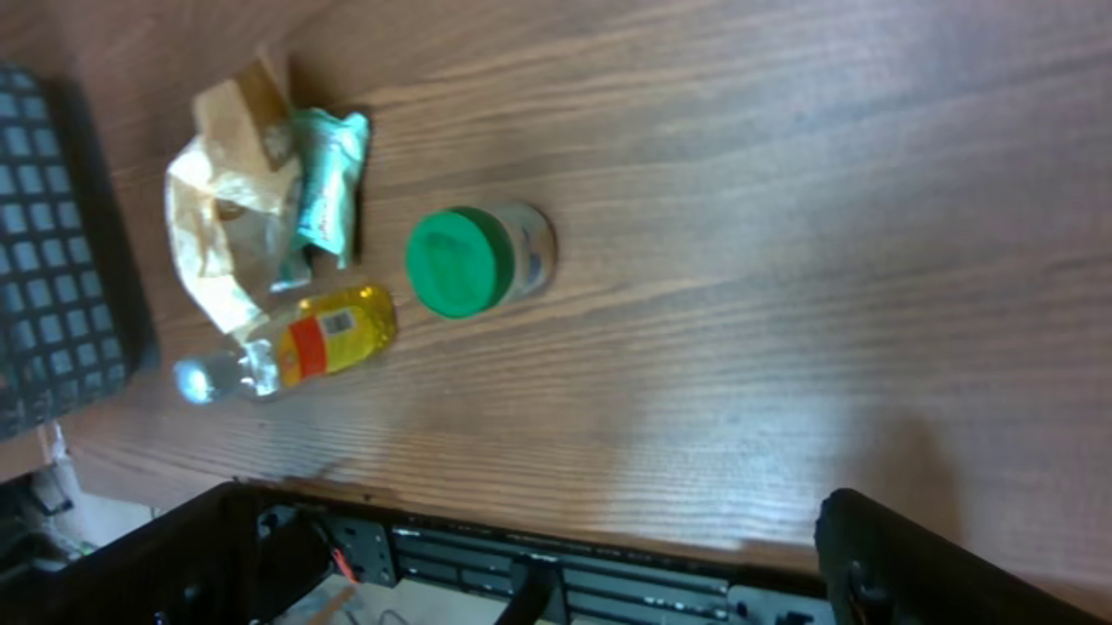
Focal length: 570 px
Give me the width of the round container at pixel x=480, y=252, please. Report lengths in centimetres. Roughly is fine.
6
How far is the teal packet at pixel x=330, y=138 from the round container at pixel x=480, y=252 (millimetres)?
192
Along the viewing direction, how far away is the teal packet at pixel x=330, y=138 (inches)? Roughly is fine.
17
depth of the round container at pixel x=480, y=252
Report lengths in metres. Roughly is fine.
0.32
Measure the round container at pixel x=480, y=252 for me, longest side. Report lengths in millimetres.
98
